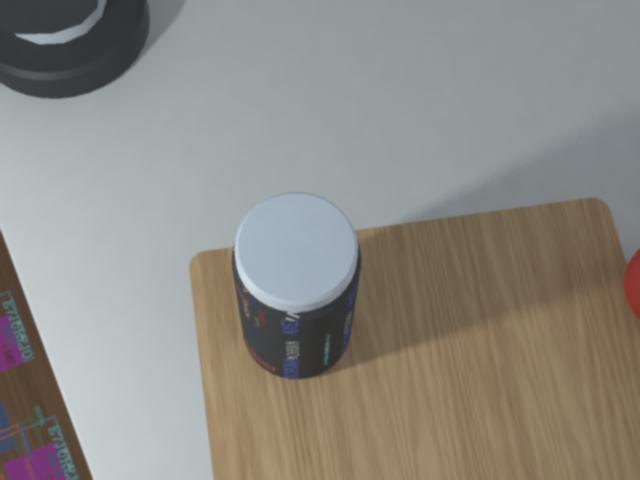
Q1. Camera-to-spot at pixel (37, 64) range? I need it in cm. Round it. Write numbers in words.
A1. Seventy-five centimetres.

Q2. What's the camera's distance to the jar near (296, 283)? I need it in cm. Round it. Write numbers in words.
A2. Fifty-six centimetres.

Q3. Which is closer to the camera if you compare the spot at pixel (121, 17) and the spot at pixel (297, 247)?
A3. The spot at pixel (297, 247).

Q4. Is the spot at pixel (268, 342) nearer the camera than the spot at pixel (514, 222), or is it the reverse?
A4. The spot at pixel (268, 342).

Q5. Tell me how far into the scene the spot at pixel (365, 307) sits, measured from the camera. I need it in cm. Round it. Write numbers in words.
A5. Seventy-one centimetres.

